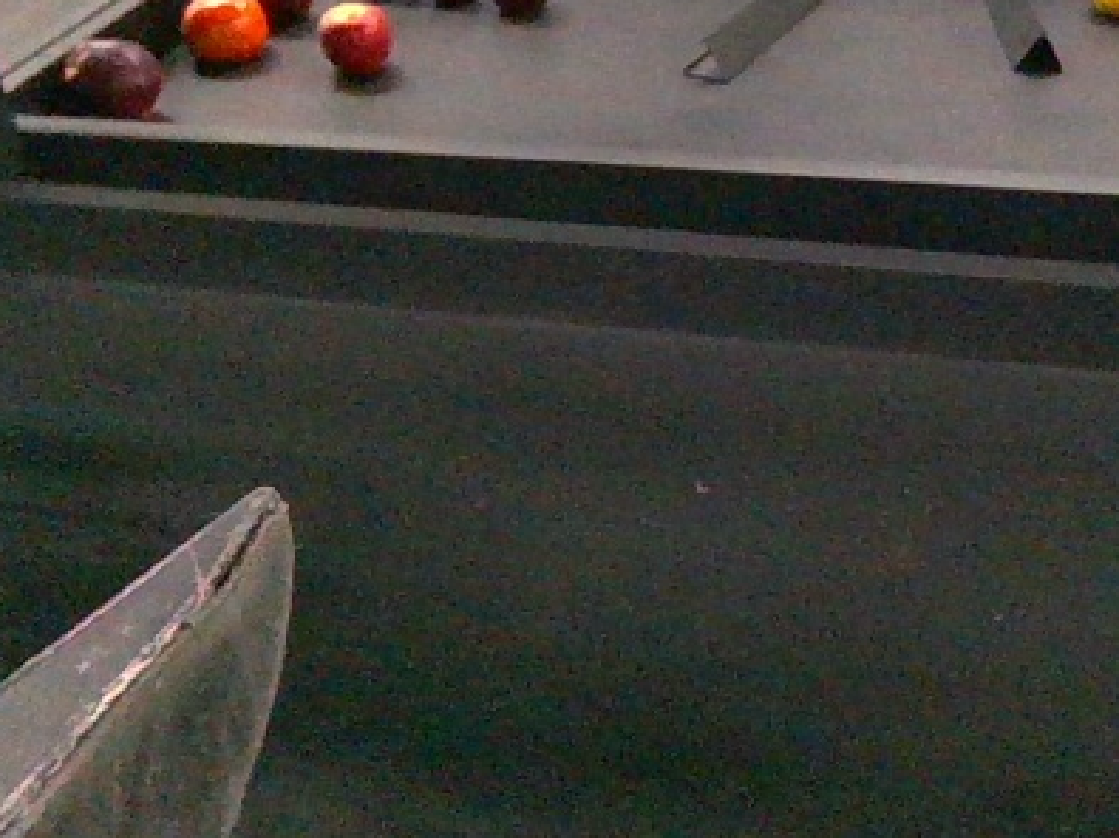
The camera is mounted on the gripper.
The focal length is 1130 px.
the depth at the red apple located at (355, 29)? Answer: about 118.1 cm
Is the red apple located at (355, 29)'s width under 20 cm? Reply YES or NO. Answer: YES
